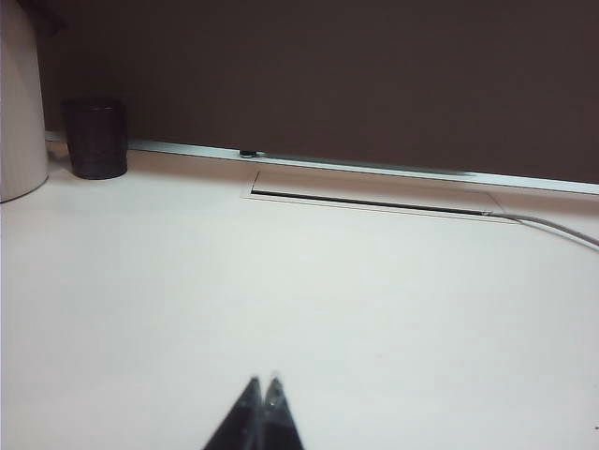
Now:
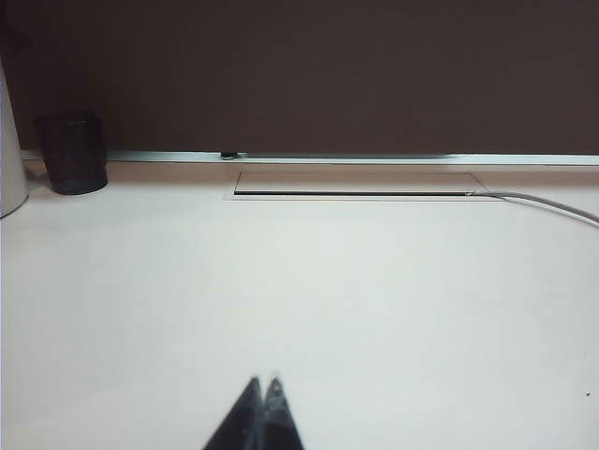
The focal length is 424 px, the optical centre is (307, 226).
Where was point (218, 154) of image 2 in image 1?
[237, 151]
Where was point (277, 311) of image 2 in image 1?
[287, 313]
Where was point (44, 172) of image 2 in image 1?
[66, 154]
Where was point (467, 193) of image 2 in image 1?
[483, 213]
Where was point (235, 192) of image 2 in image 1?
[252, 191]
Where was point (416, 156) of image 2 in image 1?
[433, 170]
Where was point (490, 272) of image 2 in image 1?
[502, 294]
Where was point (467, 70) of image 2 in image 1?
[493, 90]
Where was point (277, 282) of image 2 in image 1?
[289, 284]
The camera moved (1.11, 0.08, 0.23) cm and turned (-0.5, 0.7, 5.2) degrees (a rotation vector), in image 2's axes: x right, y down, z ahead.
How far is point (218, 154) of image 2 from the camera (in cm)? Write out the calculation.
In image 1: (237, 151)
Lens distortion: small
Without the rotation = (237, 151) rotated by (0.5, -0.7, -5.2) degrees = (225, 154)
Shift in x = 225 - 218 = 7 px, too small to triangulate
Depth by eye ≈ 71.3 cm
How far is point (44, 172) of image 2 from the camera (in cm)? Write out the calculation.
In image 1: (66, 154)
Lens distortion: small
Without the rotation = (66, 154) rotated by (0.5, -0.7, -5.2) degrees = (53, 172)
Shift in x = 53 - 44 = 9 px, too small to triangulate
Depth by eye ≈ 67.7 cm
